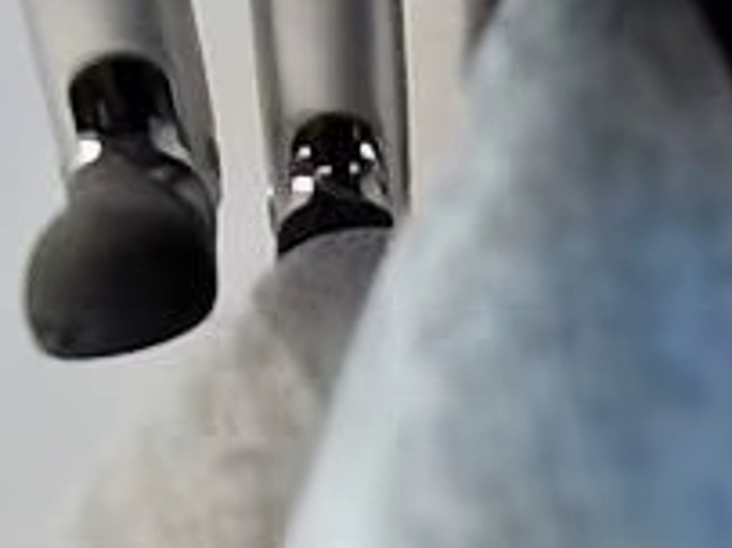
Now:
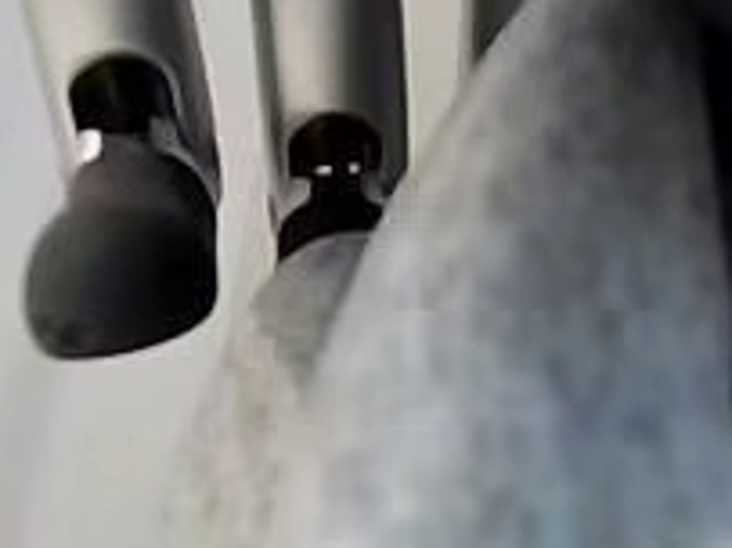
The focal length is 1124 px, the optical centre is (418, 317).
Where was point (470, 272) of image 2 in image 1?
moved
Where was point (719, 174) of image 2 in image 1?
moved
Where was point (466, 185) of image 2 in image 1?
moved
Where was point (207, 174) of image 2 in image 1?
on the gripper
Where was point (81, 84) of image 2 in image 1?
on the gripper
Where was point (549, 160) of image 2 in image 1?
moved
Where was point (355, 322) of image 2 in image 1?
moved
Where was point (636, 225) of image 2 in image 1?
moved
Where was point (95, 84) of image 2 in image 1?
on the gripper
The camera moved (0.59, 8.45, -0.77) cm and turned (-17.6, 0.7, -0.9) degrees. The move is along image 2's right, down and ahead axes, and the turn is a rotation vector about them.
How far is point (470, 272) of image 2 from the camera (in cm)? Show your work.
Same point in image 1: it moved, so can't triangulate
Depth ≈ 6.1 cm
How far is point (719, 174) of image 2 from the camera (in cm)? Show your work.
Same point in image 1: it moved, so can't triangulate
Depth ≈ 7.6 cm
